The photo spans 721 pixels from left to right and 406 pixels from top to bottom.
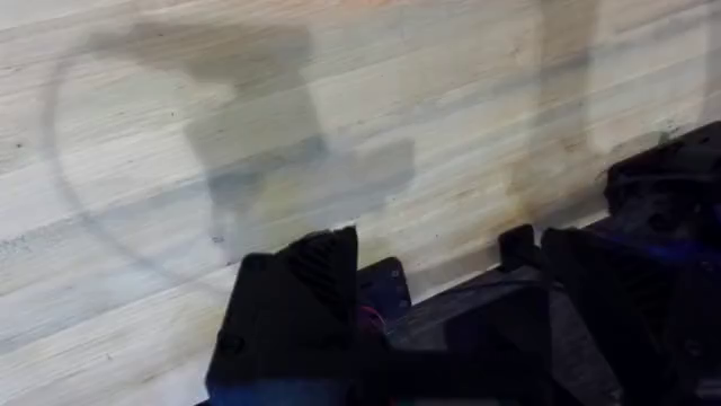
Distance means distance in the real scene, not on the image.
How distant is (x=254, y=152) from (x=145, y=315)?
0.590 ft

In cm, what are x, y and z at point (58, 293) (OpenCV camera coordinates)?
(-25.3, 7.3, 34.7)

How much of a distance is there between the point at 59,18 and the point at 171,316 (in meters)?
0.258

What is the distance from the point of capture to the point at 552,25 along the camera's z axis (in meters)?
0.430

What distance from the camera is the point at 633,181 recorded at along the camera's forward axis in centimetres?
50.5

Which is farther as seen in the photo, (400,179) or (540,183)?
(540,183)

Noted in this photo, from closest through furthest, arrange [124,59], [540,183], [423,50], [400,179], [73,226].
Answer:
[124,59]
[73,226]
[423,50]
[400,179]
[540,183]

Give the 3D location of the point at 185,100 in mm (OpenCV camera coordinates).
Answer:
(-141, -87, 337)

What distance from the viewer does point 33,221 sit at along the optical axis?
32.6cm

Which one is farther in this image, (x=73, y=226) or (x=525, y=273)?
(x=525, y=273)

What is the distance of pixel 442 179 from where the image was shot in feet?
1.443

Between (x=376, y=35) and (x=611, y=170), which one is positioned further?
(x=611, y=170)

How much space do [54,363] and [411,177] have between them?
0.371 m

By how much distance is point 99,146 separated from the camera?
0.326 metres

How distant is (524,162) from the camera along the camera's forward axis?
46.9cm

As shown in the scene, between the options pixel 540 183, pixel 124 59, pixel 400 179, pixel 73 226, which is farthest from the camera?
pixel 540 183

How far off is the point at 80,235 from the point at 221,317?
14.2cm

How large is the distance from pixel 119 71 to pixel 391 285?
0.317m

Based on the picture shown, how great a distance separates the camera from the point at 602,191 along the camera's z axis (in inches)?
20.58

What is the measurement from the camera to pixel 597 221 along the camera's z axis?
539mm

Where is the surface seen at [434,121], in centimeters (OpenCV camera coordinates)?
(7.8, -8.7, 41.6)

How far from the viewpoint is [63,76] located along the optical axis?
1.002ft

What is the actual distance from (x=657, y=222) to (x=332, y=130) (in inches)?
16.29
